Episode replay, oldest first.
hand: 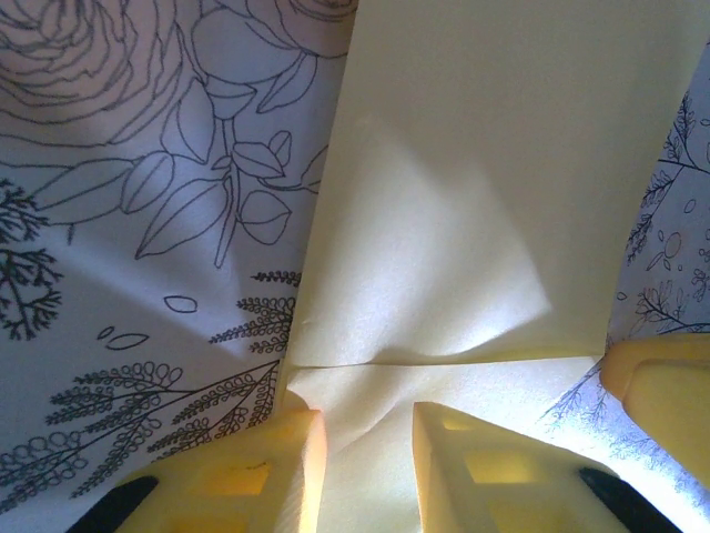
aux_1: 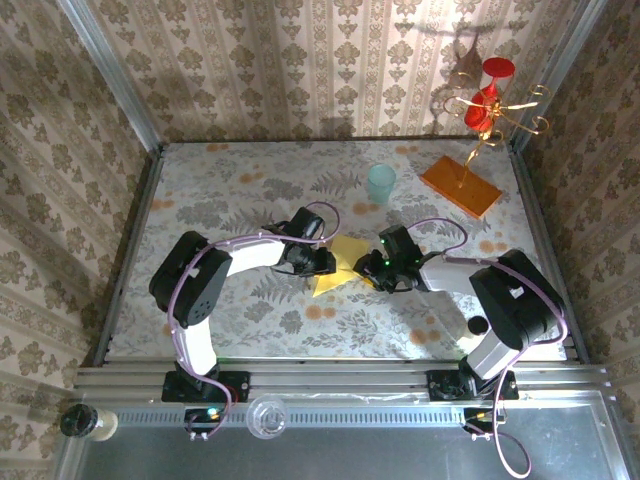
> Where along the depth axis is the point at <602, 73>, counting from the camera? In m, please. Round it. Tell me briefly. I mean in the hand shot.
The point at <602, 73> sits about 0.10 m away.
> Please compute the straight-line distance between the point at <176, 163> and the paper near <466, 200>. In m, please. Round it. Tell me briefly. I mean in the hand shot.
~0.06 m
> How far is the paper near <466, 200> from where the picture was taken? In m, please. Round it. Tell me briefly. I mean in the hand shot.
0.09 m, roughly.
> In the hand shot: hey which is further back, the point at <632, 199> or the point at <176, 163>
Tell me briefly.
The point at <632, 199>.
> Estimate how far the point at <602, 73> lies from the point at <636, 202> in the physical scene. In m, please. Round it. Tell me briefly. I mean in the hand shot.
The distance is about 0.04 m.
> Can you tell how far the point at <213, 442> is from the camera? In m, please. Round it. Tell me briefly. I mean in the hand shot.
The depth is 0.07 m.
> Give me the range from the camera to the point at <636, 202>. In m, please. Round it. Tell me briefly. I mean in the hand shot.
About 0.13 m from the camera.
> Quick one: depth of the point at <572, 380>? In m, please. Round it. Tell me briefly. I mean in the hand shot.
Its depth is about 0.13 m.
